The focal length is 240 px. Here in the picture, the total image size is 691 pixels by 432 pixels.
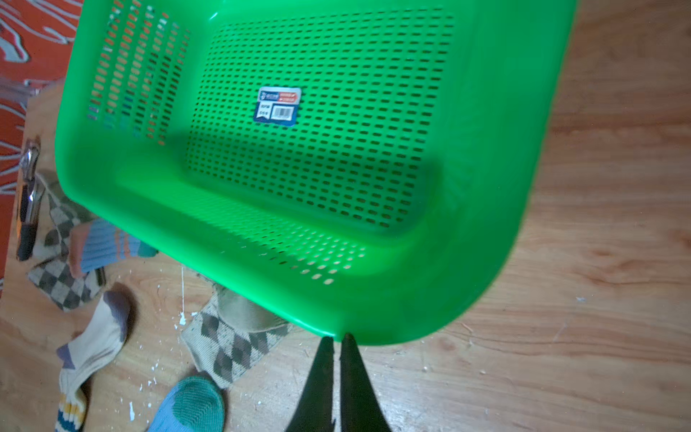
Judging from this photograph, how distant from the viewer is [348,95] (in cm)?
21.1

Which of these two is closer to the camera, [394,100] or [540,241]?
[540,241]

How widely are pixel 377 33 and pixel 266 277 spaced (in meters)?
0.205

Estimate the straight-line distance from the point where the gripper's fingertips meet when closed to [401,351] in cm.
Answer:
11.2

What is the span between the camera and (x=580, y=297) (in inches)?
5.73

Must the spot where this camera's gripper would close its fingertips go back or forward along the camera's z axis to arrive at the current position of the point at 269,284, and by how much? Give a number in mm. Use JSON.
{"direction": "forward", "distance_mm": 27}

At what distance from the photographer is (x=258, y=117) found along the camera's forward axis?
0.810ft

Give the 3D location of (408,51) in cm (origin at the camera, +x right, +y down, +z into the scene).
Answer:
(5.7, -12.1, 19.7)

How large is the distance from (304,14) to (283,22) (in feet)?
0.080

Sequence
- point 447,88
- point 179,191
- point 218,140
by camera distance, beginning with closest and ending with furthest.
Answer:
point 447,88 < point 179,191 < point 218,140

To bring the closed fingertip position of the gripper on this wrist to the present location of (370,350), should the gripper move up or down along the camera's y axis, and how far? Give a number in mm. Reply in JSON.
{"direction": "down", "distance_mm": 52}

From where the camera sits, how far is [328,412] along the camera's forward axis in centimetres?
6.2

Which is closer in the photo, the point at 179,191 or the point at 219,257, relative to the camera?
the point at 219,257

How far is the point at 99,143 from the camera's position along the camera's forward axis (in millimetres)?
246

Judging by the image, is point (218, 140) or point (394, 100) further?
point (218, 140)

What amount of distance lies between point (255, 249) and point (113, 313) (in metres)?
0.307

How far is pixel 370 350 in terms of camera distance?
0.633ft

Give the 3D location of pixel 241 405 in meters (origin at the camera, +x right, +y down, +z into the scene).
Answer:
(-0.096, 0.179, 0.239)

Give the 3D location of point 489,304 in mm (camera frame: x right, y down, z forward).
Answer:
(103, 59, 164)

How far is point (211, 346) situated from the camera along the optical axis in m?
0.263

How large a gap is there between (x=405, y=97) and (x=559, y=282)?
0.157m

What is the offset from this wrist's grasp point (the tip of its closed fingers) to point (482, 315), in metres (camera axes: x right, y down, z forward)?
(0.098, 0.016, 0.069)

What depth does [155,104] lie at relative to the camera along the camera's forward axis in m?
0.276

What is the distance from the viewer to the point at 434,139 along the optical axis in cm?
18.2

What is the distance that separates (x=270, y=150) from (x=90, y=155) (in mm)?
179

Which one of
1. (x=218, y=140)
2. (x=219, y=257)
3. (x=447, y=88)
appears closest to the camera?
(x=219, y=257)

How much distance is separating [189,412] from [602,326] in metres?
0.352
